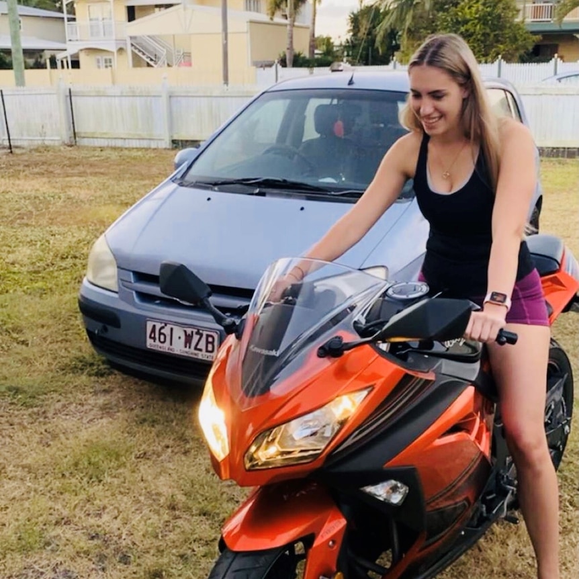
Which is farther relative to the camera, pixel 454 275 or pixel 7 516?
pixel 7 516

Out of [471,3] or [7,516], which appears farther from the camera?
[471,3]

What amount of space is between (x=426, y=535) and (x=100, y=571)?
4.42ft

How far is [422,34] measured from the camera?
30922 mm

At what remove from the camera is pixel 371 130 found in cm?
447

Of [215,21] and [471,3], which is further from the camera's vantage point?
[215,21]

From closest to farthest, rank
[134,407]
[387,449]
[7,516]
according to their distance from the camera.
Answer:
[387,449]
[7,516]
[134,407]

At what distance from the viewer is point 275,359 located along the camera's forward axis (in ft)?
6.22

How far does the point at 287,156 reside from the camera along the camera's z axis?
14.8ft

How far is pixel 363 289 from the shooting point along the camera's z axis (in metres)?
2.12

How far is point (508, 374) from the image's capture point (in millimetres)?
2266

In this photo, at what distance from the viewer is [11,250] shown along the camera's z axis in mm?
7254

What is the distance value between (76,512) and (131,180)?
9359 mm

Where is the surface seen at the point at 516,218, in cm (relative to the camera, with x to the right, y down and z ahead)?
(68, -21, 216)

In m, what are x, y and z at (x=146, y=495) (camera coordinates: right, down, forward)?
(-0.63, 0.91, 3.21)

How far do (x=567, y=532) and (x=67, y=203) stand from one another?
8253 mm

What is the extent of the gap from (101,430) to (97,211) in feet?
19.4

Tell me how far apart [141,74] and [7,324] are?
33969mm

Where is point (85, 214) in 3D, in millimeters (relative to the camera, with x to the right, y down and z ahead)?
(-2549, -936, 9062)

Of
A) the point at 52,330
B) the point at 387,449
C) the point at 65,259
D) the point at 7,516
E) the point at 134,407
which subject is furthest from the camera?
the point at 65,259

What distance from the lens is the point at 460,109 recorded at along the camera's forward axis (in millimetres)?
2236

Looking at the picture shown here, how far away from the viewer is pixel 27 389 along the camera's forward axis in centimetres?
419

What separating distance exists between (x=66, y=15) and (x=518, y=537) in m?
48.5
